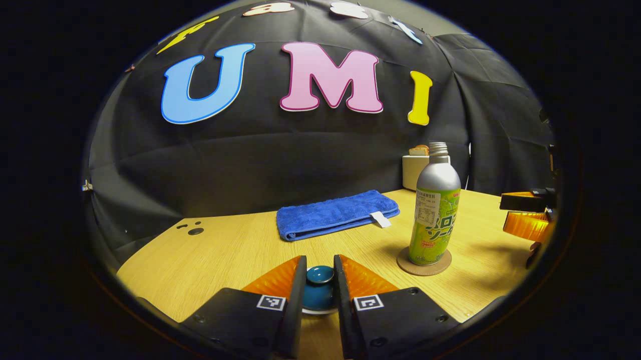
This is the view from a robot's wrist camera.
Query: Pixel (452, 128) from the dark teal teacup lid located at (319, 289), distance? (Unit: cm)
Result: around 94.3 cm
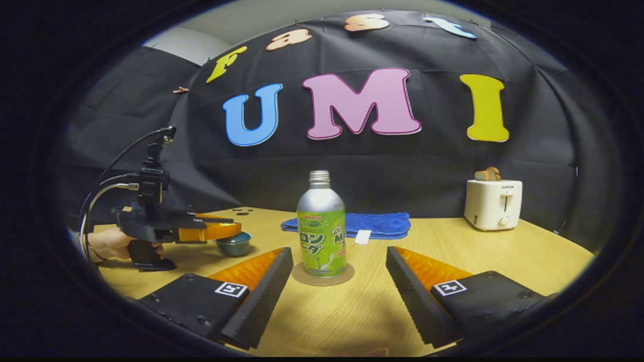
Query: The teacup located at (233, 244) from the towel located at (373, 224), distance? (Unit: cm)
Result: around 32.6 cm
